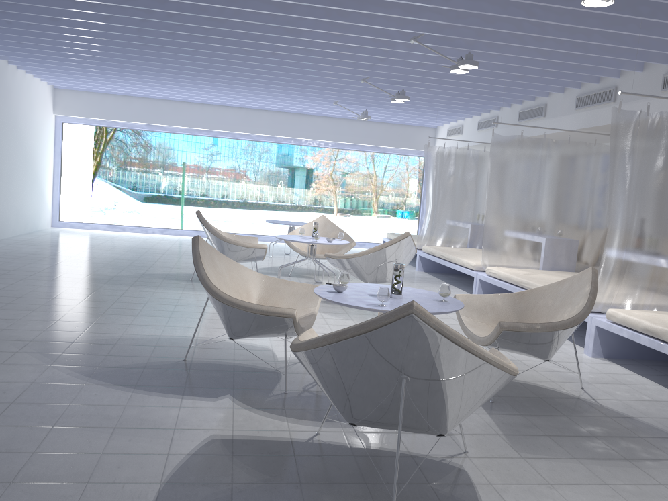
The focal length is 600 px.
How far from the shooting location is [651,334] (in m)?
3.89

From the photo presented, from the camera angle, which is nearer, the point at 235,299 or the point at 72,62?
the point at 235,299

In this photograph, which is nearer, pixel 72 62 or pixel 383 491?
pixel 383 491

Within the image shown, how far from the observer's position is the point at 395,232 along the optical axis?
44.3ft

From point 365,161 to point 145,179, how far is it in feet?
15.6

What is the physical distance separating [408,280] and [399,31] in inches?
136

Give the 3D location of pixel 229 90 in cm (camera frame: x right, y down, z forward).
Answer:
(-160, -246, 915)

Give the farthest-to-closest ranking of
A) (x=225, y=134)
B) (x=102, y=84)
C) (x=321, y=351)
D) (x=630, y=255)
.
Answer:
1. (x=225, y=134)
2. (x=102, y=84)
3. (x=630, y=255)
4. (x=321, y=351)

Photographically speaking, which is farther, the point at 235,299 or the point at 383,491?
the point at 235,299

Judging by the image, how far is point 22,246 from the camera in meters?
7.94

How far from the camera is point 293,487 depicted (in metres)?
2.17

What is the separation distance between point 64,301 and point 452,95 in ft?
17.9

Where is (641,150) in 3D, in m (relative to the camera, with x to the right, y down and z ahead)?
(2.29, -0.74, 4.45)

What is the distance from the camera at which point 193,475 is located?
7.19ft

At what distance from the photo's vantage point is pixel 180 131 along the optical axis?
1094 cm

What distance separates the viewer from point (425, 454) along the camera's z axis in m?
2.55

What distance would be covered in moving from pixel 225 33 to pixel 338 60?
1.41m

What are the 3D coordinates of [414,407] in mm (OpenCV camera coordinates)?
(287, 562, 2125)

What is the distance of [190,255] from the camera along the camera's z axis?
844cm

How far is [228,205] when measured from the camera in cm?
1284

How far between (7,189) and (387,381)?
824cm

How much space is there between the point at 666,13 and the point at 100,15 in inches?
186

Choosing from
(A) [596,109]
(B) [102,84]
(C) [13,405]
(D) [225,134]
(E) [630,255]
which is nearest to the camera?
(C) [13,405]
